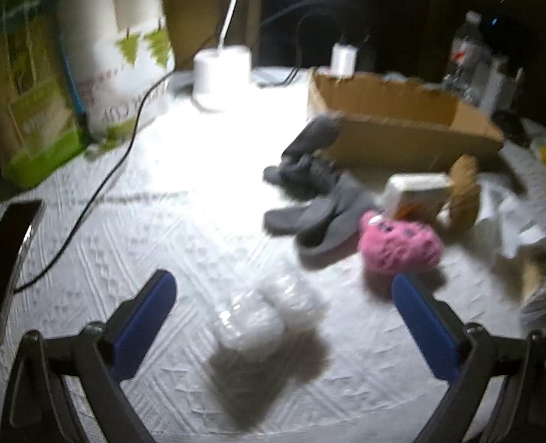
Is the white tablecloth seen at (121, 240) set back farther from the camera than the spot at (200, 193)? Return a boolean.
false
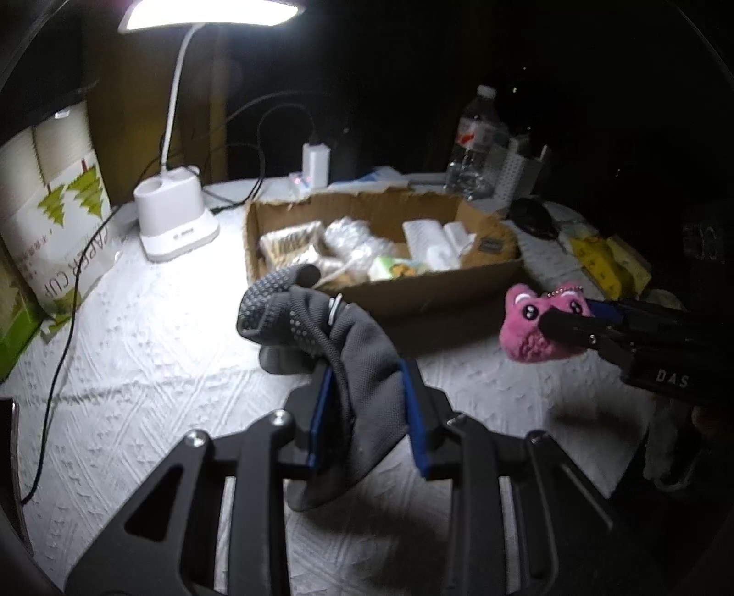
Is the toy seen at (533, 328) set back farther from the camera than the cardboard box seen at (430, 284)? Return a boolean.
false
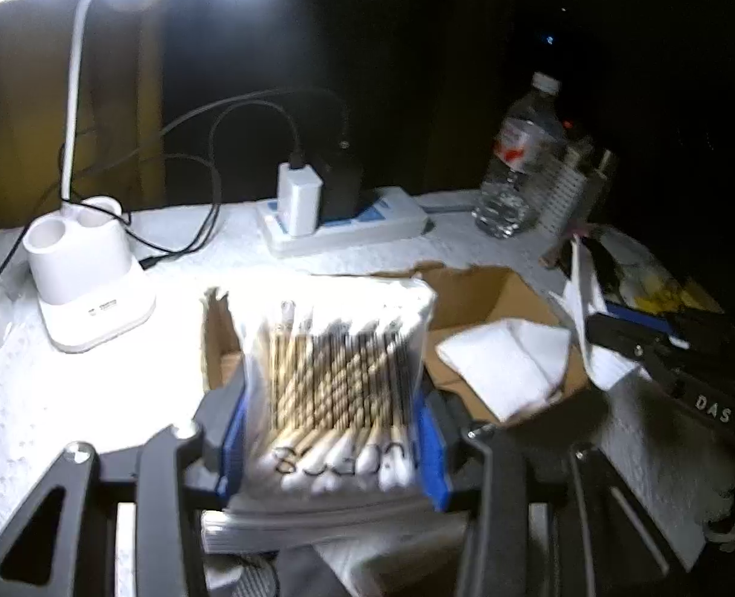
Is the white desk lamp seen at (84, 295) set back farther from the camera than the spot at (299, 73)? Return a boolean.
false
